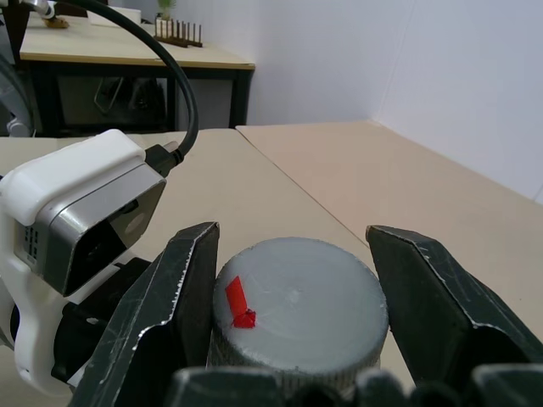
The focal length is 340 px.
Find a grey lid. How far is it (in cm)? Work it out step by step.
Position in the image: (316, 298)
Opposite edges: (213, 296), (387, 316)
Apparent size = sqrt((387 - 213)**2 + (316 - 296)**2) = 175 px
True size ~ 4.3 cm
Distance = focal length * true size / apparent size = 340 * 4.3 / 175 = 8.4 cm
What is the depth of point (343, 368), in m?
0.070
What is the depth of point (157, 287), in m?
0.065
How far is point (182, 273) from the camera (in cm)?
6.8
